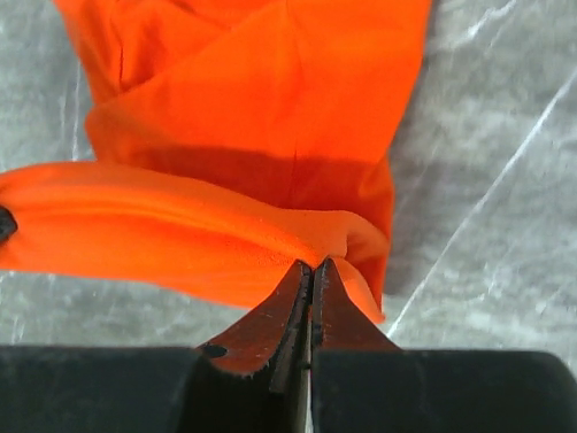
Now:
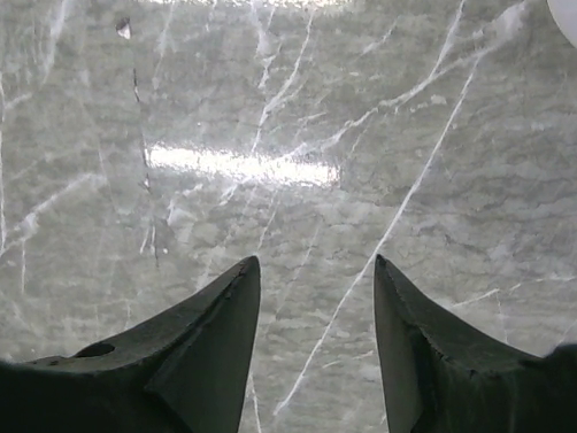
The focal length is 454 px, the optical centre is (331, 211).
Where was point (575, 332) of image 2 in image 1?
out of view
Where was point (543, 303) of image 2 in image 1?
out of view
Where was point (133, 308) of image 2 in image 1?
hidden
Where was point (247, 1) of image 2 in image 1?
out of view
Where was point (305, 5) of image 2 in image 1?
out of view
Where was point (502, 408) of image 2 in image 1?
on the gripper
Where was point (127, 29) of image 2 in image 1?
out of view
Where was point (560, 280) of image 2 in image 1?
out of view
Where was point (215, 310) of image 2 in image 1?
on the gripper
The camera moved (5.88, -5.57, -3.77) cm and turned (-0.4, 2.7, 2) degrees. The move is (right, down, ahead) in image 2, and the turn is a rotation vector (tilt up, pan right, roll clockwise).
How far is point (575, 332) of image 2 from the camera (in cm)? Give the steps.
Same point in image 1: out of view, so can't triangulate
Depth by eye ≈ 30.5 cm
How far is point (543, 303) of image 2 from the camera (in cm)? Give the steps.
Same point in image 1: out of view, so can't triangulate
Depth by eye ≈ 30.2 cm
